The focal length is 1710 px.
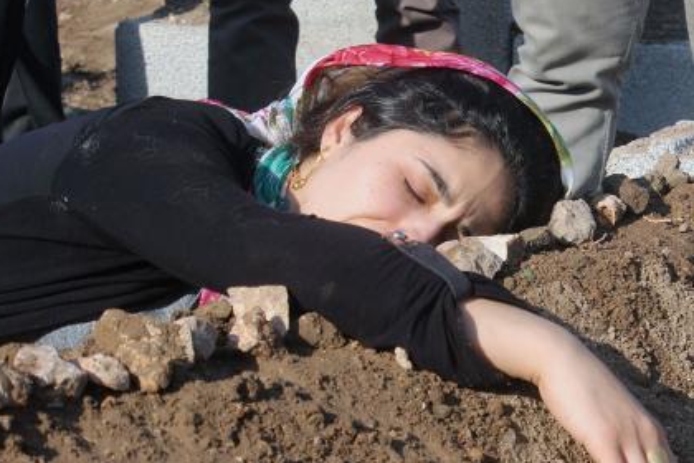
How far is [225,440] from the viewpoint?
2221 millimetres

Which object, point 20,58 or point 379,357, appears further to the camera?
point 20,58

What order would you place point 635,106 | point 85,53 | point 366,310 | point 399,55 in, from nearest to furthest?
point 366,310 < point 399,55 < point 635,106 < point 85,53

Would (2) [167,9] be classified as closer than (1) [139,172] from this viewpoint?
No

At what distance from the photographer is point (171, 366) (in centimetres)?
231

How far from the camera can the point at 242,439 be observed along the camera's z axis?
2.23 meters

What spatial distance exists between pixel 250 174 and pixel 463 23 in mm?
3465

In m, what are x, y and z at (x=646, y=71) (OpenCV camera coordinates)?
(1.04, -0.56, 5.94)

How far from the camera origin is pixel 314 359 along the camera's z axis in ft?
7.99

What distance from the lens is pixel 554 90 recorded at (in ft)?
14.1

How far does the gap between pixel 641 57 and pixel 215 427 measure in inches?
156

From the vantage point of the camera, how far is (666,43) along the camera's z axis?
597cm

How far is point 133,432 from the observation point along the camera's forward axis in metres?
2.21

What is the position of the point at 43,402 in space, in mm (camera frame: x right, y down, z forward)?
(-393, 222, 2236)

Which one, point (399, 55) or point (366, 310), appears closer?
point (366, 310)

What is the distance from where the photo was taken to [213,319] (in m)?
2.43

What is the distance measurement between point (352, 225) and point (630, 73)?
3.69m

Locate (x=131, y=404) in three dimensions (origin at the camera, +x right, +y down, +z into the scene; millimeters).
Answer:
(-284, 228, 2273)

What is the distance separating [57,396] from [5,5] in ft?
5.70

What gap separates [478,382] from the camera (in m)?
2.43

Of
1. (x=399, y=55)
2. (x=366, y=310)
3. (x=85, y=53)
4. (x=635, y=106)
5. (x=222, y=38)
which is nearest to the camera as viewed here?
(x=366, y=310)

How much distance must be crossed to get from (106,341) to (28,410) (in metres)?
0.19

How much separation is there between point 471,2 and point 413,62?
3207 mm
